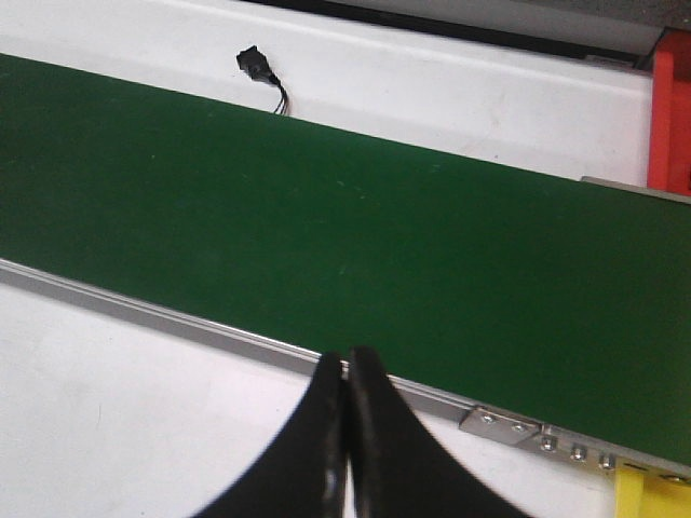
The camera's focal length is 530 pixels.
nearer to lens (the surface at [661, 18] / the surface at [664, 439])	The surface at [664, 439]
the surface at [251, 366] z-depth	34.9cm
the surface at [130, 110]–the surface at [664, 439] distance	36.6cm
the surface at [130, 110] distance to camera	36.0cm
